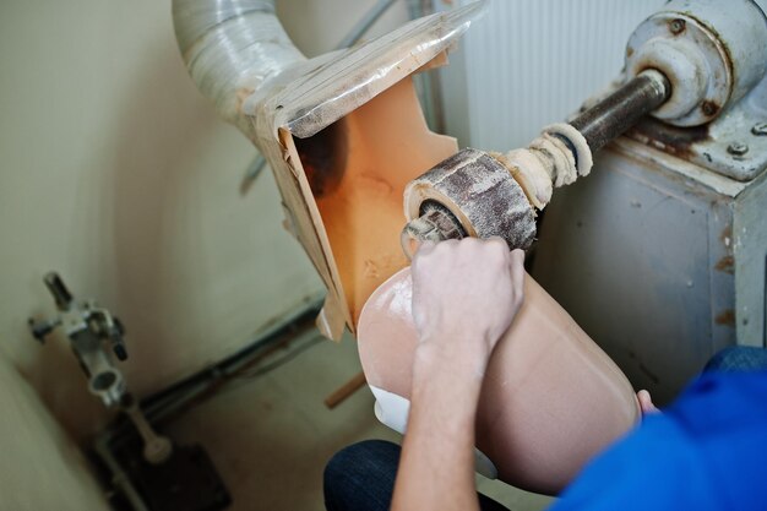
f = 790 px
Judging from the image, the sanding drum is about 11.7 cm long.
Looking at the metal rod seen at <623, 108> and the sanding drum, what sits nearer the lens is the sanding drum.
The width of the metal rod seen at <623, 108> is 4.1 cm.
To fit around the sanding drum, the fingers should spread 8.2 cm.
